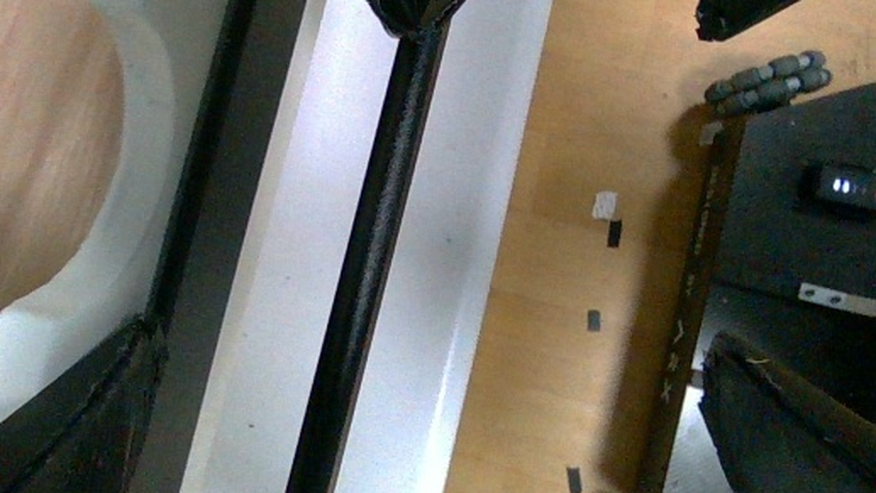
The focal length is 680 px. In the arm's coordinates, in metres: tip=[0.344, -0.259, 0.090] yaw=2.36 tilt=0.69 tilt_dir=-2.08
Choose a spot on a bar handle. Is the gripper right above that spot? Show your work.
Bar handle: pixel (356, 276)
Where the gripper would land: (469, 297)
Gap right in the image ≈ -0.012 m
Gap up in the image ≈ 0.006 m
Image right, in the arm's axes = (cos(yaw), sin(yaw)) = (cos(2.36), sin(2.36)) = (-0.710, 0.704)
Image up, in the arm's axes = (-sin(yaw), cos(yaw)) = (-0.704, -0.710)
Move = gap right · image right + gap up · image up = -0.012 · (-0.710, 0.704) + 0.006 · (-0.704, -0.710) = (0.004, -0.013) m
New position = tip + move = (0.344, -0.259) + (0.004, -0.013) = (0.348, -0.272) m
Length of the move = √(0.004² + (-0.013)²) = 0.014 m
Lined up (within 0.02 m)? 0.014 < 0.02, so yes
